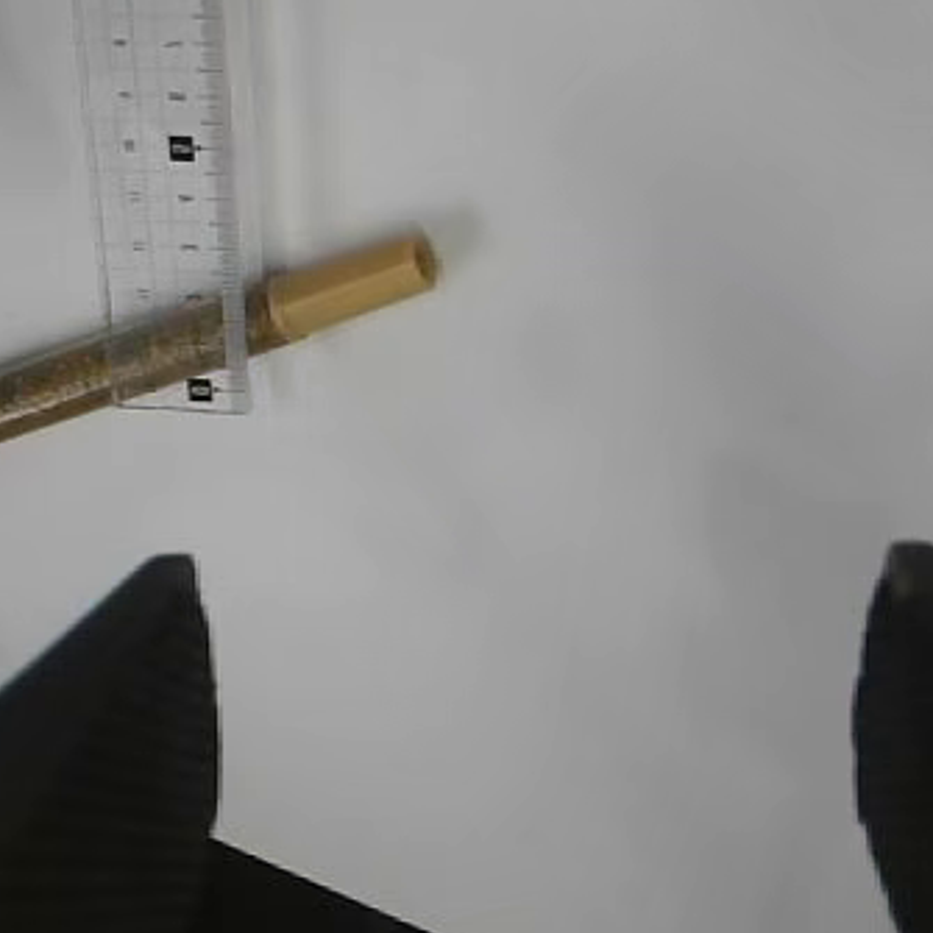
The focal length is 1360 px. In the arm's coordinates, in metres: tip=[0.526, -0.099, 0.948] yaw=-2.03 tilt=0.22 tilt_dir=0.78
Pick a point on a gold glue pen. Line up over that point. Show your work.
Gold glue pen: at (160, 352)
Going straight down, the gripper lands at: (678, 156)
Error right in the image: about -0.103 m
Error up in the image: about -0.042 m
Image right, in the arm's axes = (cos(yaw), sin(yaw)) = (cos(-2.03), sin(-2.03)) = (-0.443, -0.896)
Image up, in the arm's axes = (-sin(yaw), cos(yaw)) = (0.896, -0.443)
Move = error right * image right + error up * image up = -0.103 * (-0.443, -0.896) + (-0.042) * (0.896, -0.443) = (0.008, 0.111) m
New position = tip + move = (0.526, -0.099) + (0.008, 0.111) = (0.534, 0.012) m
Distance to move = sqrt(0.008^2 + 0.111^2) = 0.111 m
Lined up already (within 0.02 m)? 0.111 >= 0.02, so no
